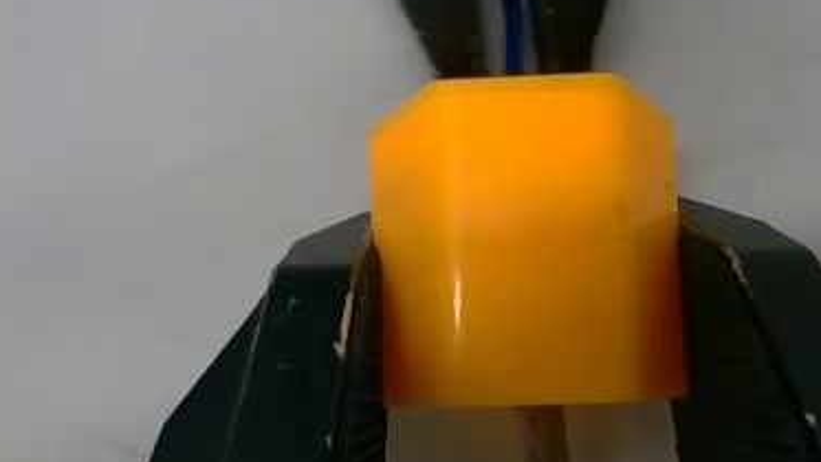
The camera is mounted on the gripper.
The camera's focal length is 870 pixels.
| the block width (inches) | 1.1 |
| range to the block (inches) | 3.1 |
